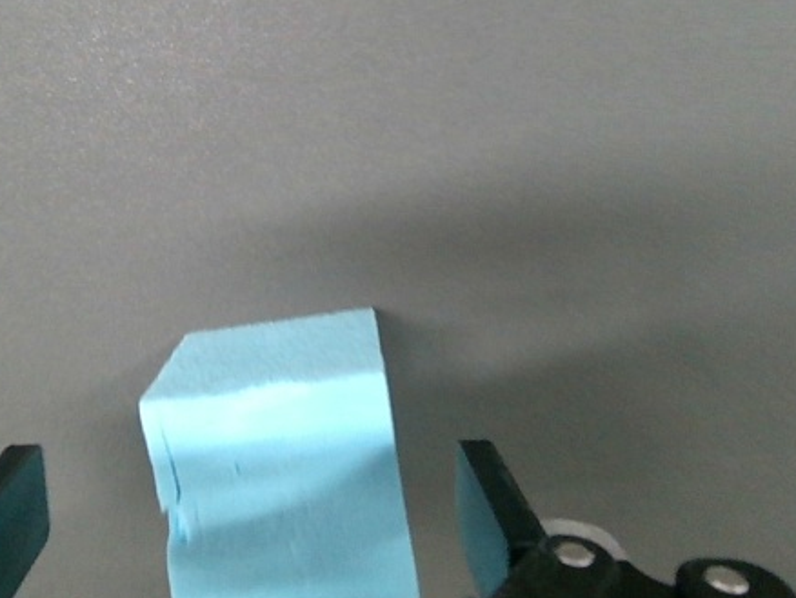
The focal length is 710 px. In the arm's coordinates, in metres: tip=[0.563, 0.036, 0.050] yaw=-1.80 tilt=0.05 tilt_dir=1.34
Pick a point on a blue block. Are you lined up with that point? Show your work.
Blue block: pixel (284, 478)
Where the gripper would land: (254, 488)
Gap right in the image ≈ 0.008 m
Gap up in the image ≈ 0.007 m
Image right, in the arm's axes = (cos(yaw), sin(yaw)) = (cos(-1.80), sin(-1.80)) = (-0.227, -0.974)
Image up, in the arm's axes = (-sin(yaw), cos(yaw)) = (0.974, -0.227)
Move = gap right · image right + gap up · image up = 0.008 · (-0.227, -0.974) + 0.007 · (0.974, -0.227) = (0.005, -0.009) m
Goal = tip + move = (0.563, 0.036) + (0.005, -0.009) = (0.568, 0.027) m
Length of the move = √(0.005² + (-0.009)²) = 0.010 m
Lined up (within 0.02 m)? 0.010 < 0.02, so yes
